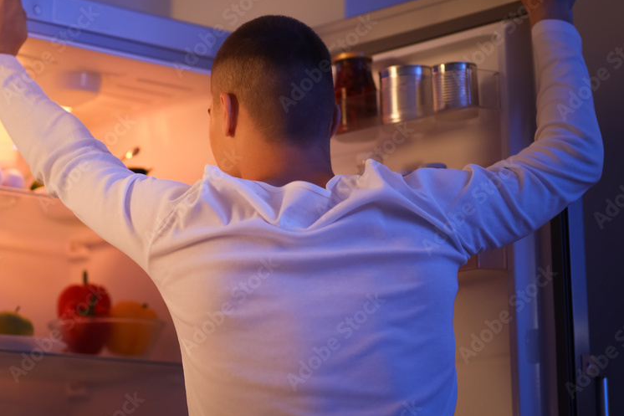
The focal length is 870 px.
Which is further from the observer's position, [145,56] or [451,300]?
[145,56]

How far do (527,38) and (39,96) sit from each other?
78 centimetres

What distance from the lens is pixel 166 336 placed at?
182 centimetres

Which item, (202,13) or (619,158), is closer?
(619,158)

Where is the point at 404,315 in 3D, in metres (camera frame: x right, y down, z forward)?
(0.10, 0.12, 0.95)

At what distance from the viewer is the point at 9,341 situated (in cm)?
154

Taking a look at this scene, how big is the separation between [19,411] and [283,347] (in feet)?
2.89

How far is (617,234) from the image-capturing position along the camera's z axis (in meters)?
1.93

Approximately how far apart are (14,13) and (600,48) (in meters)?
1.33

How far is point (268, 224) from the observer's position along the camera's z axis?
0.93 meters

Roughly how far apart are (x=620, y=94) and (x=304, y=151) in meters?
1.14

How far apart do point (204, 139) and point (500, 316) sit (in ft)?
2.22

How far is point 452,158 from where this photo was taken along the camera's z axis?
4.99ft

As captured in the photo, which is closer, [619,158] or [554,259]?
[554,259]

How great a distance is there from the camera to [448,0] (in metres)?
1.49

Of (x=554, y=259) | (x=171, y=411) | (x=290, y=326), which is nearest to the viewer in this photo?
(x=290, y=326)

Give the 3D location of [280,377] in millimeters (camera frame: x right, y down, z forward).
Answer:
(-34, 182, 936)

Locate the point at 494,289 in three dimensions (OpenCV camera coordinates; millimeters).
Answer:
(306, 136, 1475)

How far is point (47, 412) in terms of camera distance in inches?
64.5

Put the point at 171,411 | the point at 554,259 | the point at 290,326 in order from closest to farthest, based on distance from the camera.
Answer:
the point at 290,326 → the point at 554,259 → the point at 171,411

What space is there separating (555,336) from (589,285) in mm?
595

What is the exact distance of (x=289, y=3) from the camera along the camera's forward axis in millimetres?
2253

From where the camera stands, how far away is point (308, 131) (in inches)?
42.6
